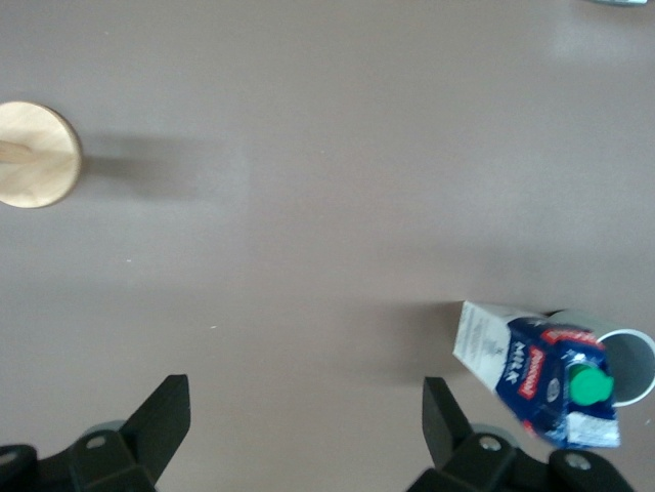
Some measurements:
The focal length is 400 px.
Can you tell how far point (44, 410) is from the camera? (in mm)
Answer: Roughly 513 mm from the viewpoint.
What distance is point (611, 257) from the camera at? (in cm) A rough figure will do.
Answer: It's about 50 cm away.
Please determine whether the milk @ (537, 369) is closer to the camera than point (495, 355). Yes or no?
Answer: yes
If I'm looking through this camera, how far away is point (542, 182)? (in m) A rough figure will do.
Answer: 0.49 m from the camera.
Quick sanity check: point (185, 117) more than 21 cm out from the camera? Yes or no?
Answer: yes
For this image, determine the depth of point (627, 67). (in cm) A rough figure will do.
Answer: 48 cm or so.
